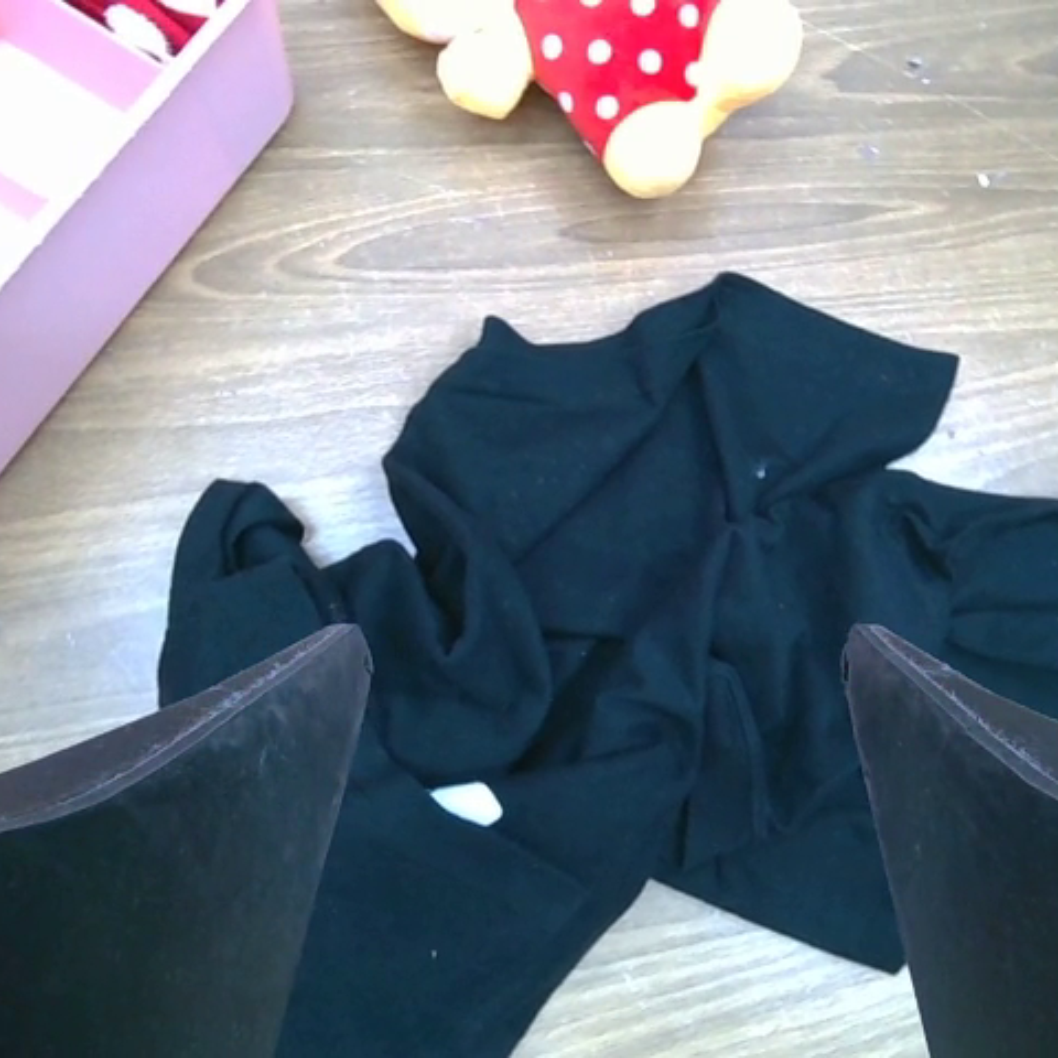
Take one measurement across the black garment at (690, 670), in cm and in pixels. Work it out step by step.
True span ≈ 24.1 cm
Edge pixels: (617, 335), (745, 916)
Span in pixels = √((745 − 617)² + (916 − 335)²) = 595 px
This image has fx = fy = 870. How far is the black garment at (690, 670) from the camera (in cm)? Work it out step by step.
Distance = focal length × true span / span in pixels = 870 × 24.1 / 595 = 35.2 cm
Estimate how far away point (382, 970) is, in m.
0.287
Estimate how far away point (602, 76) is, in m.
0.336
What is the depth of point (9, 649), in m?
0.318
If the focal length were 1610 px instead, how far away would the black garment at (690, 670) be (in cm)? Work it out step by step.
Distance = focal length × true span / span in pixels = 1610 × 24.1 / 595 = 65.2 cm
